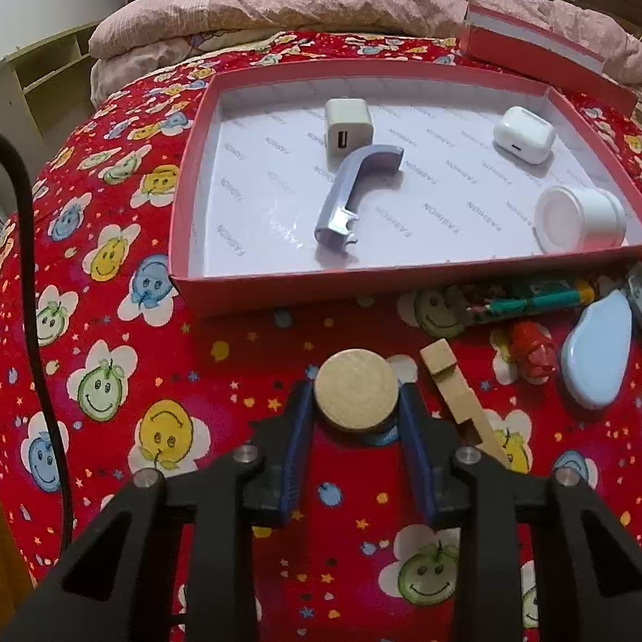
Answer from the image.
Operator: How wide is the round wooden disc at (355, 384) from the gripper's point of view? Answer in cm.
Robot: approximately 3.0 cm
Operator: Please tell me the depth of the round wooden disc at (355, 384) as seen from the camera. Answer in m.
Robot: approximately 0.119 m
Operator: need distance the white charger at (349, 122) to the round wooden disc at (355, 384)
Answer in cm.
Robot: approximately 13.2 cm
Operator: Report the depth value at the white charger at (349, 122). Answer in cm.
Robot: approximately 16.0 cm
